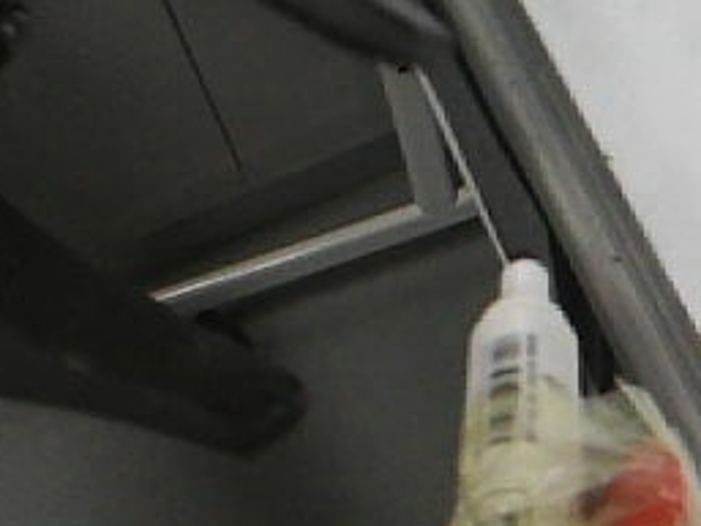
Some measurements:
Q1. Could you estimate how far the point at [113, 396] is from the camera?
A1. ~16.8 centimeters

Q2. i need the depth for the point at [197, 511]
A2. ~132.5 centimeters

Q3. Let me check the distance from the point at [535, 1] to the point at [197, 511].
A3. ~105.0 centimeters

Q4. What distance is the point at [263, 312] from the camera at?
A4. ~145.3 centimeters

Q5. Of the point at [519, 148] and the point at [124, 401], which one is farther from the camera?
A5. the point at [519, 148]

Q6. Does the point at [535, 1] sit beyond the 20 centimeters mark from the camera?
A6. yes

Q7. What is the distance between the camera and the point at [661, 336]?
A7. ~28.1 centimeters

Q8. Now find how far the point at [263, 312] is from the point at [661, 336].
A8. ~118.3 centimeters

